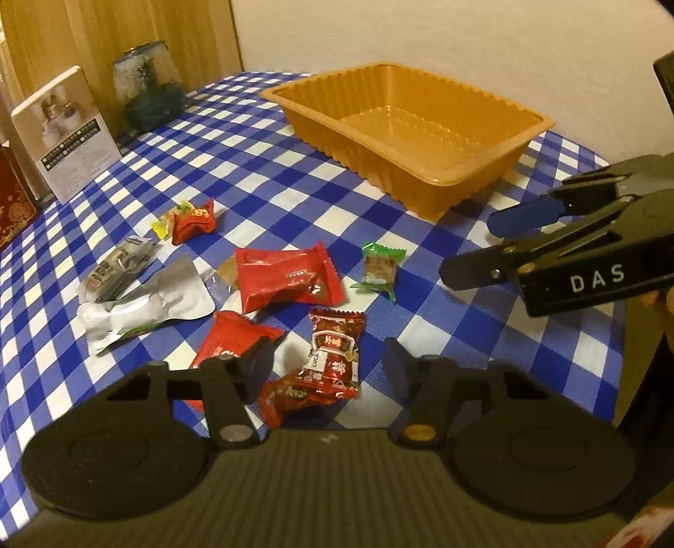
Prompt: Where in the image can you see the bigger red pouch?
Response: x=286, y=275

Prompt: How far is point x=108, y=45 from where the picture was taken? (in cm)
Response: 37.6 cm

Prompt: Is a blue-and-white checked table visible?
Response: yes

Prompt: Where in the image do you see a silver pouch, and how far from the camera (in cm)?
Response: x=147, y=310, 19.7 cm

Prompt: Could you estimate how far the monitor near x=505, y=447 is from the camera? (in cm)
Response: No monitor in view, so I can't say.

